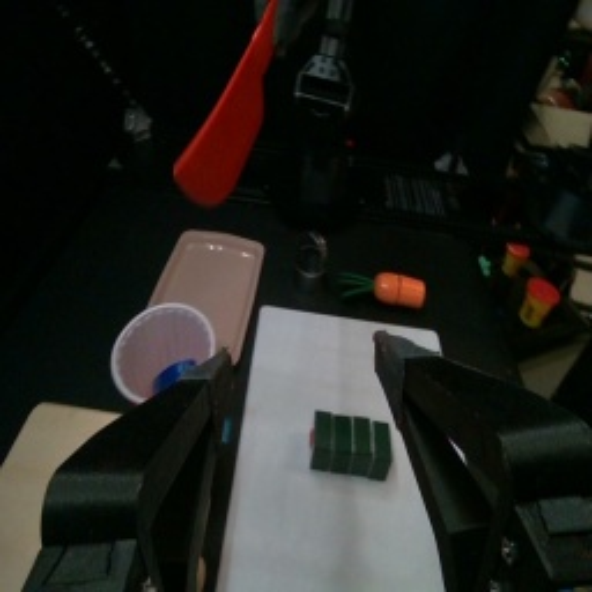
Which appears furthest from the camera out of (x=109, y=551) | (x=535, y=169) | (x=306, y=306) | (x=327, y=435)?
(x=535, y=169)

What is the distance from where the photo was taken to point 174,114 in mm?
770

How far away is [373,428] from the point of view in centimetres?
40.5

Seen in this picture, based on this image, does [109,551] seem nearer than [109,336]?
Yes

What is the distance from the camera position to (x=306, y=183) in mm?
652

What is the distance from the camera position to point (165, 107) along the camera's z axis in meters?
0.764

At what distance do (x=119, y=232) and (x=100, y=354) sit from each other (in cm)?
19.7

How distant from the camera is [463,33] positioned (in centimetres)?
65.8

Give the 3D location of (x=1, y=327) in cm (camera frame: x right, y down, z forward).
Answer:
(-38.7, 2.8, 47.0)

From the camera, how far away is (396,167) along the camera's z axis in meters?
0.784

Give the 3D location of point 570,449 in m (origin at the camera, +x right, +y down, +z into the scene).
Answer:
(0.055, 0.023, 0.072)

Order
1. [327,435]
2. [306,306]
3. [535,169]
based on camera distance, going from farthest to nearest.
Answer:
[535,169]
[306,306]
[327,435]

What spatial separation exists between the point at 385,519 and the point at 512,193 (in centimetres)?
62.3

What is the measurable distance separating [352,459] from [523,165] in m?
0.650

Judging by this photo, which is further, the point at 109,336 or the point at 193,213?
the point at 193,213

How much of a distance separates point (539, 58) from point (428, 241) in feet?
1.029

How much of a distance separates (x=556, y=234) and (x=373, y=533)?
559 millimetres

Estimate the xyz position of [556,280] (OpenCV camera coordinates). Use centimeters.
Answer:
(57.6, -2.9, 79.6)

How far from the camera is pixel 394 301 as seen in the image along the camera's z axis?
0.560 metres

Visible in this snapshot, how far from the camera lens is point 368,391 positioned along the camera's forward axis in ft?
1.569

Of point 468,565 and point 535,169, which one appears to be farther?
point 535,169

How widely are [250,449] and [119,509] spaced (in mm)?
362

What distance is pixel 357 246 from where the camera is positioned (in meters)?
0.647
